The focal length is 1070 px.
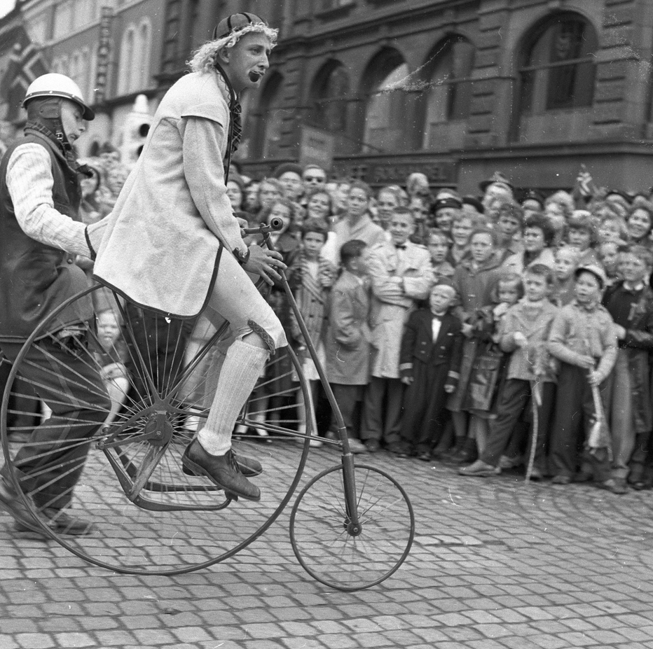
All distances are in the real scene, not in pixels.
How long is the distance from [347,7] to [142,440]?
22.8 metres

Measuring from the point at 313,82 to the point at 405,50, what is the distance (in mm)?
3708

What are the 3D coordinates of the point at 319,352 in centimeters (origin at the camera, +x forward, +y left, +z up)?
(803, 5, -21)

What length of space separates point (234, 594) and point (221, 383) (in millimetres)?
872

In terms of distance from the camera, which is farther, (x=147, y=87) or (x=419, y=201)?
(x=147, y=87)

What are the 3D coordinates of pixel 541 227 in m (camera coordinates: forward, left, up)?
(8.80, -1.75, 0.79)

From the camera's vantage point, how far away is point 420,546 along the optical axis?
5516 millimetres

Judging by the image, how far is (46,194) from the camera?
15.2 ft

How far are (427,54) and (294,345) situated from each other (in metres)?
16.4

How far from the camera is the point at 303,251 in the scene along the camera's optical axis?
8.13m

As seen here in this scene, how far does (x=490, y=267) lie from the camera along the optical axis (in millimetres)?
8442

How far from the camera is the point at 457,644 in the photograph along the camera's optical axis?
4129 mm

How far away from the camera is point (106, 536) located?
500cm

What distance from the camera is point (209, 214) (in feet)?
13.9

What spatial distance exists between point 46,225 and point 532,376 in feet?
14.2

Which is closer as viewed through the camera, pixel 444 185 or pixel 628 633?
pixel 628 633

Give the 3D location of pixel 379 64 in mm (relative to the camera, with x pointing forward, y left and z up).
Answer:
(23789, -1167, 5743)

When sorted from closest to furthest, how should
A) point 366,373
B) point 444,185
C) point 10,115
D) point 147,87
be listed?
point 366,373 < point 10,115 < point 444,185 < point 147,87

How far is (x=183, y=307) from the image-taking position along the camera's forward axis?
424 cm

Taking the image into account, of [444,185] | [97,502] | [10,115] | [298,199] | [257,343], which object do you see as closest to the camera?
[257,343]

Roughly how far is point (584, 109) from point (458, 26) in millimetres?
4962

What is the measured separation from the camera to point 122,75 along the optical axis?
3280 cm
